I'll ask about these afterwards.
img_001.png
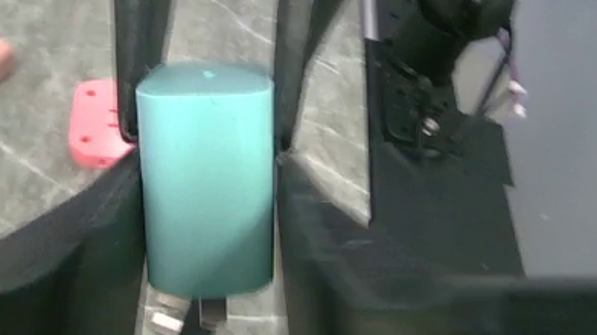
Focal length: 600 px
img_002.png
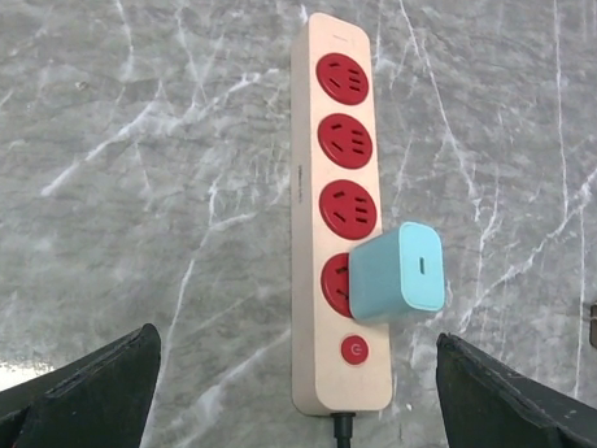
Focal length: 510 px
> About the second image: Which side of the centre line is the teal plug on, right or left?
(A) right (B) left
(A)
